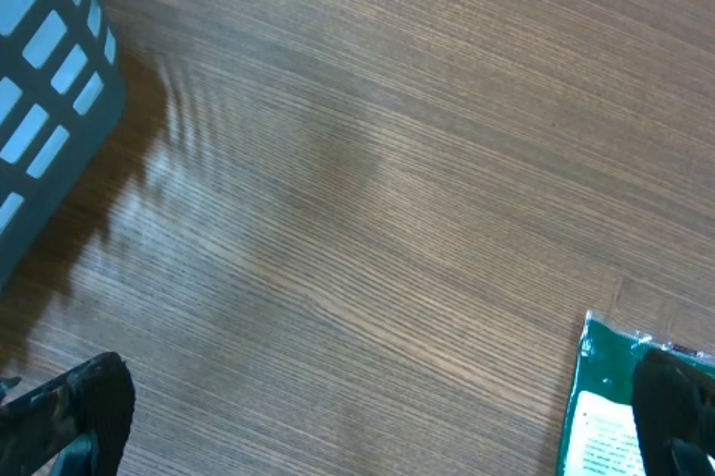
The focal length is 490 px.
Query: With the camera held level facing south, which way from centre lies the large dark green packet @ 612,349, west or east?
Result: west
Query: From the camera's view, which side of the gripper is the large dark green packet @ 612,349 not on, right or left?
Result: left
